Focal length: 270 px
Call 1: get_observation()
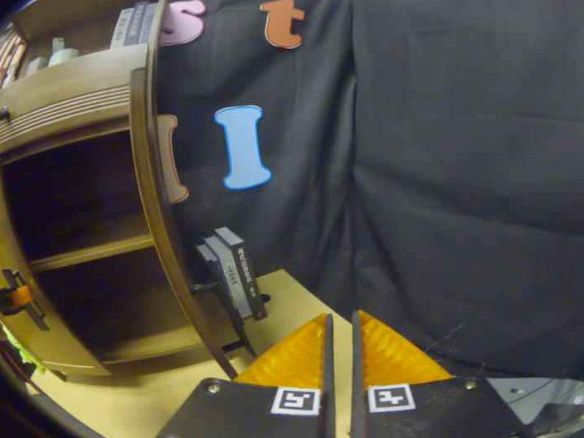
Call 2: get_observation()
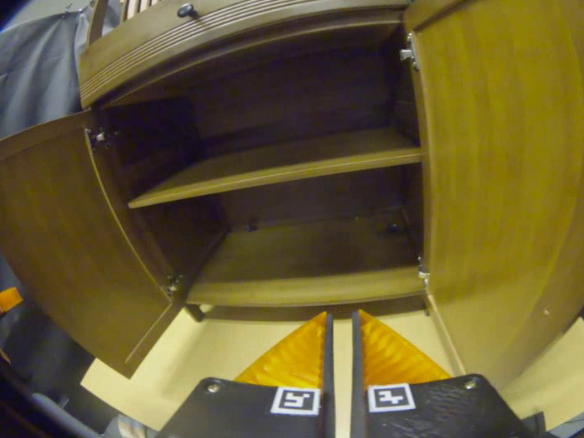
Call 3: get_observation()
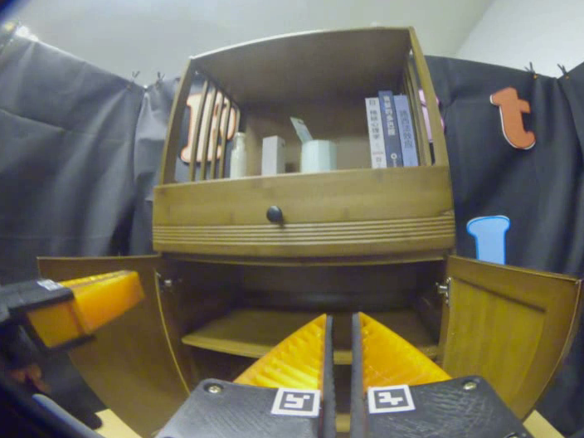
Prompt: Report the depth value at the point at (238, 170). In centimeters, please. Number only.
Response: 61.4

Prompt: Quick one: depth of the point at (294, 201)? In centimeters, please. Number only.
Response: 39.4

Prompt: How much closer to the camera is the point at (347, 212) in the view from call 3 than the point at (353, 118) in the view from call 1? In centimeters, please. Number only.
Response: 59.8

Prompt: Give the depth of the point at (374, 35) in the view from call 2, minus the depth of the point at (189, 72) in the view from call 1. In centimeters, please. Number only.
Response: -39.3

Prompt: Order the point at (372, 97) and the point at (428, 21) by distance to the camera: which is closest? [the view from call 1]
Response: point at (428, 21)

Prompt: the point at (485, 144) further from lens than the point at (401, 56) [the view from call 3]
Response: Yes.

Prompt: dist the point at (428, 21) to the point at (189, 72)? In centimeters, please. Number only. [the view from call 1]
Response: 81.2

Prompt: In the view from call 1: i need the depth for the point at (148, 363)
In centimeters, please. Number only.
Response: 49.1

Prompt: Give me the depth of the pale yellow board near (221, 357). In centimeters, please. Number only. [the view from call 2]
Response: 49.1

